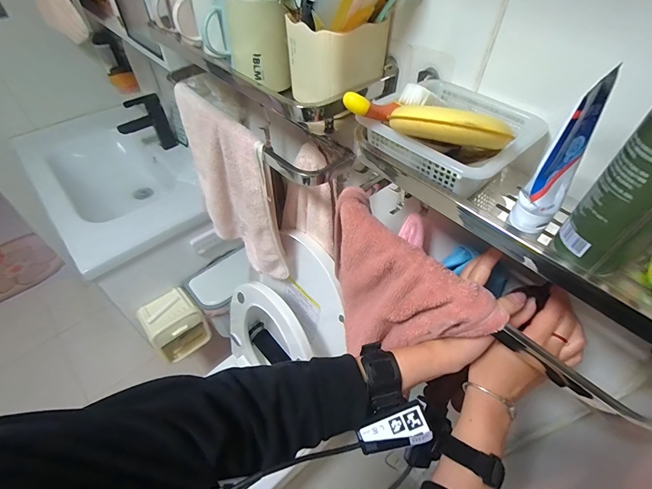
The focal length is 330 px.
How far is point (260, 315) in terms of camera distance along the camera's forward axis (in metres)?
1.027

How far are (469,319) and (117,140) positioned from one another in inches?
46.04

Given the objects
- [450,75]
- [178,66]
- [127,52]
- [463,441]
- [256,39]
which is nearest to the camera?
[463,441]

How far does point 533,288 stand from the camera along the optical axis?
39.2 cm

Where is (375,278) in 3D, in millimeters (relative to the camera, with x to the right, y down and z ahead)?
(60, 40, 403)

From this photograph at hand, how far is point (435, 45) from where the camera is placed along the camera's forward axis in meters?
0.377

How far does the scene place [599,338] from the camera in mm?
424

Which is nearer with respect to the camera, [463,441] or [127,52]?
[463,441]

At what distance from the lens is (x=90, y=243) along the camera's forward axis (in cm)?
84.0

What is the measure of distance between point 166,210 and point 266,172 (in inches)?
21.32

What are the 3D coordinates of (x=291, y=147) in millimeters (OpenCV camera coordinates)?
(-72, -202, 696)

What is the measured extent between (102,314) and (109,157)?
0.716 meters

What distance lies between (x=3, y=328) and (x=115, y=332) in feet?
1.231

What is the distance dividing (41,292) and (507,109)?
1.703 m

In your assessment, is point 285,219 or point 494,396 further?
point 285,219

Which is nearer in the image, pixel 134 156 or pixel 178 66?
pixel 178 66

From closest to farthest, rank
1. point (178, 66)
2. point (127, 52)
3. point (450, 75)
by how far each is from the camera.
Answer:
point (450, 75), point (178, 66), point (127, 52)

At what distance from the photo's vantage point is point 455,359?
1.135ft

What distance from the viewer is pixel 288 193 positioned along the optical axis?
65.5 centimetres

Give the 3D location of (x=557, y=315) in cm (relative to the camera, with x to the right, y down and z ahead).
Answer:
(23.7, 7.3, 34.3)

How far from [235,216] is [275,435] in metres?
0.514

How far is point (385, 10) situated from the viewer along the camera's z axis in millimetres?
382

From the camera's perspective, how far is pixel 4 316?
4.251ft
